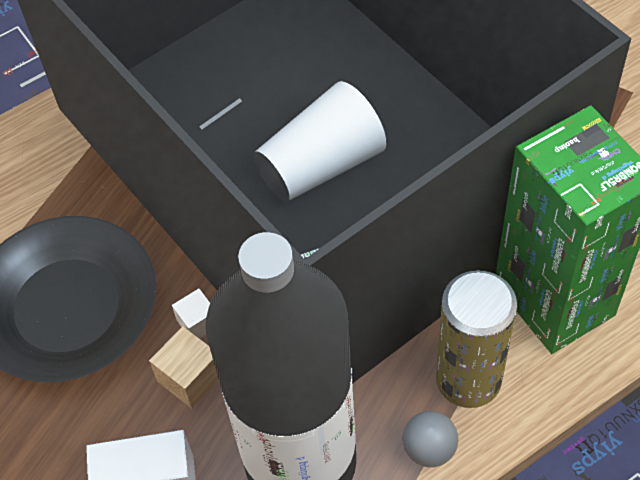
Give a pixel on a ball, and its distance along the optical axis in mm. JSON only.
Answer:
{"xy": [430, 439], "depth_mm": 876}

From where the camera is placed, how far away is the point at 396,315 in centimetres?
90.9

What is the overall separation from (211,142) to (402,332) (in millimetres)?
271

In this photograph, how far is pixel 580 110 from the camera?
0.869m

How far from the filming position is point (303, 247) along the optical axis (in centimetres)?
101.5

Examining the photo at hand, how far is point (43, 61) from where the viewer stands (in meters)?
1.046

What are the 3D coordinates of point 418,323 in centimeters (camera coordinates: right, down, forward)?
(8.0, 6.8, 95.2)

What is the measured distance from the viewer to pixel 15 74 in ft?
7.031

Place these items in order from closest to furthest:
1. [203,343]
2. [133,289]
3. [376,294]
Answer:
[376,294], [203,343], [133,289]

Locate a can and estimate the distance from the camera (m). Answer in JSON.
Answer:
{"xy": [474, 338], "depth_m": 0.825}

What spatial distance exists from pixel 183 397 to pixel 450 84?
0.388 meters

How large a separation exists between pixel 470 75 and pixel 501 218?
189 millimetres

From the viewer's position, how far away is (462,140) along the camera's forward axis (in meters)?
1.067

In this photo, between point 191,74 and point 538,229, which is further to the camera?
point 191,74

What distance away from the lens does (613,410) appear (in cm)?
174.1

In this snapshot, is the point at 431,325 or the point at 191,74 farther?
the point at 191,74

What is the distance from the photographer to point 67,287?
100.4cm

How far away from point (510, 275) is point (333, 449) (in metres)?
0.230

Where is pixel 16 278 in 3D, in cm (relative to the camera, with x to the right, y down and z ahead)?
(-26.2, 3.3, 100.8)
